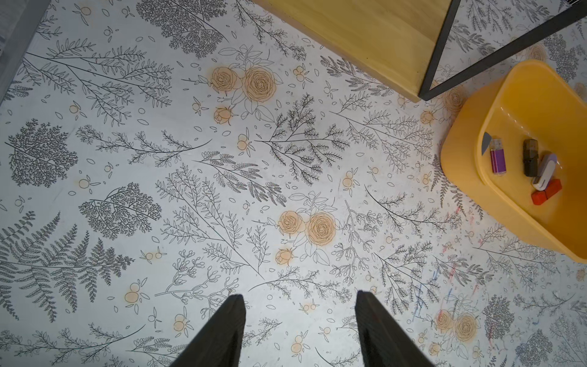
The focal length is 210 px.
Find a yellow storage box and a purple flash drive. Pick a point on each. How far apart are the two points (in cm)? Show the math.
Yellow storage box: pixel (529, 106), depth ≈ 28.6 cm
Purple flash drive: pixel (496, 148), depth ≈ 30.1 cm
Difference in the image plane ≈ 6.1 cm
Depth difference = 30.1 - 28.6 = 1.5 cm
Total distance = √(difference in the image plane² + depth difference²) = √(6.1² + 1.5²) = 6.3 cm
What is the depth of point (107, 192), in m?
0.21
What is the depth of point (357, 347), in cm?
26.8
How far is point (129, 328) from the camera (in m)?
0.22
